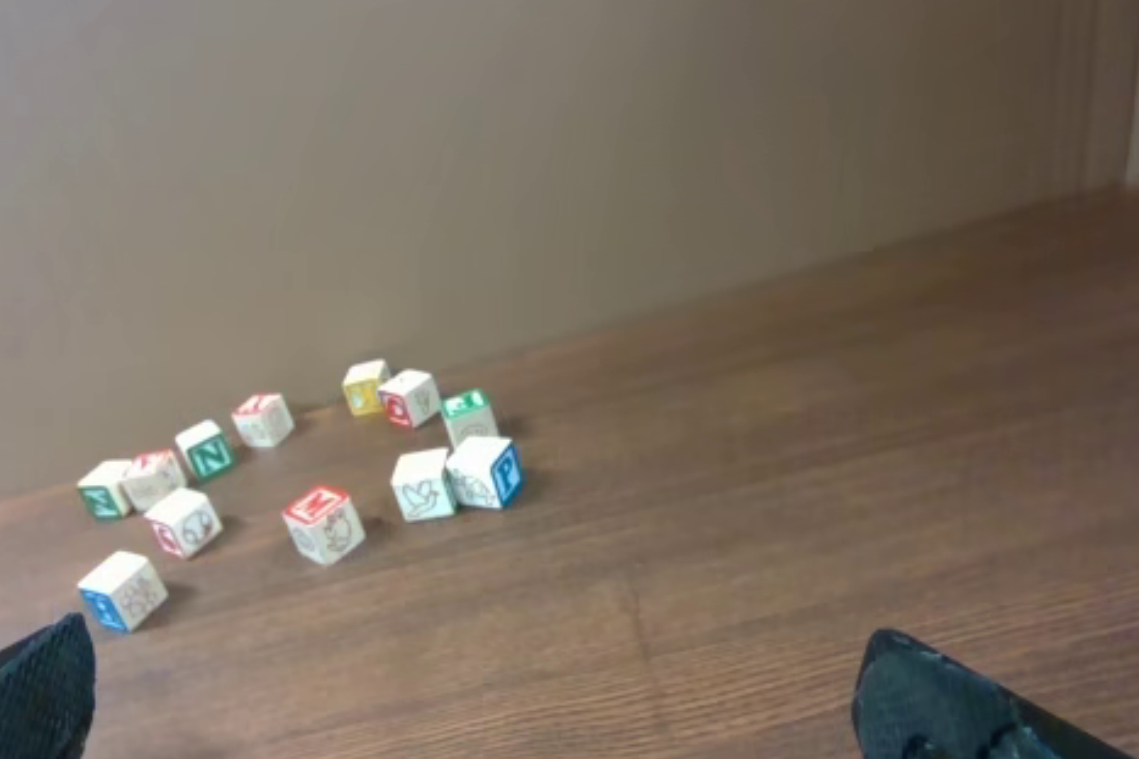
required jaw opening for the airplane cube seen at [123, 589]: 0.041 m
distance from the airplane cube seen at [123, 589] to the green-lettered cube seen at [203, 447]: 0.157 m
